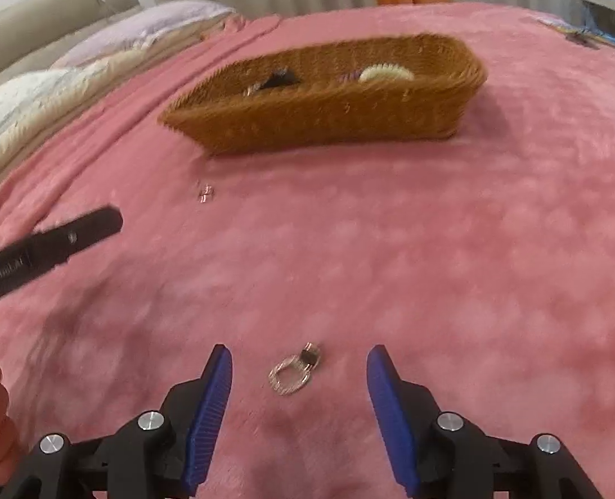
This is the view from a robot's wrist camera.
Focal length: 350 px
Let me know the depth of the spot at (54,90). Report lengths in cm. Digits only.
57.2
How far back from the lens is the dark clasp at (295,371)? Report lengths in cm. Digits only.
14.5
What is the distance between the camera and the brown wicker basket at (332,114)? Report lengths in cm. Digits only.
25.5
